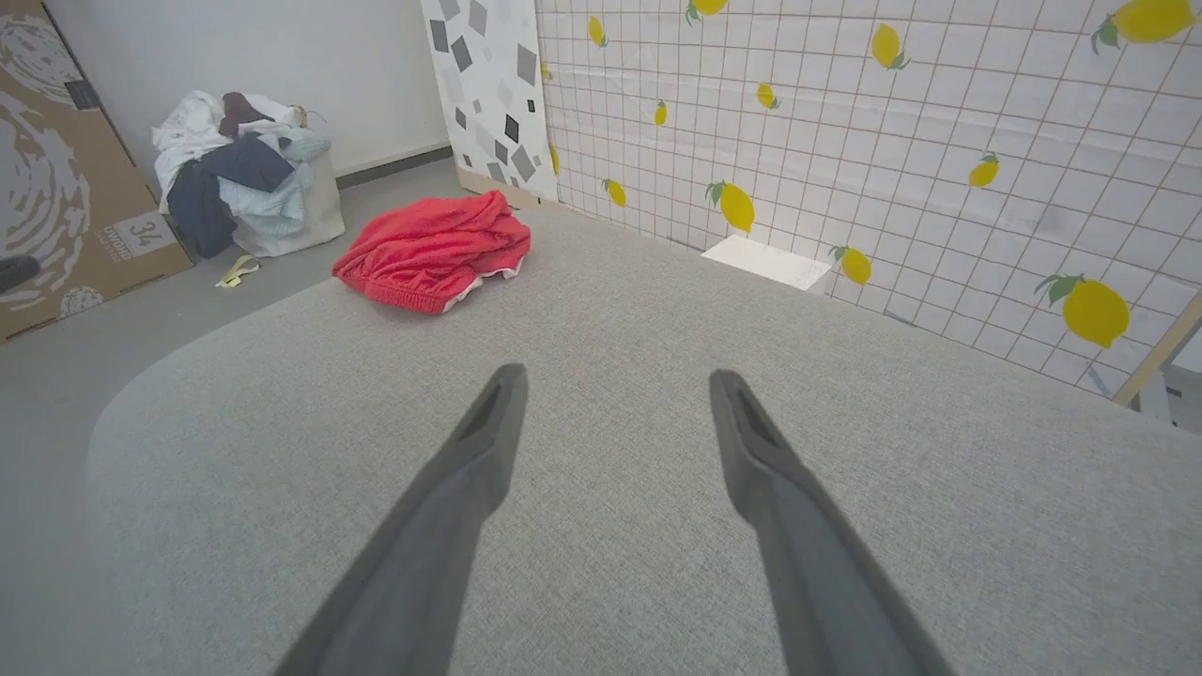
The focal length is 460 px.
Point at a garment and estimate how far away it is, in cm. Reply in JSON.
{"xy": [439, 242], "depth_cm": 38.1}
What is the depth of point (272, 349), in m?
0.385
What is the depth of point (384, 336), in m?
0.378
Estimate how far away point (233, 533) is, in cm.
25.3
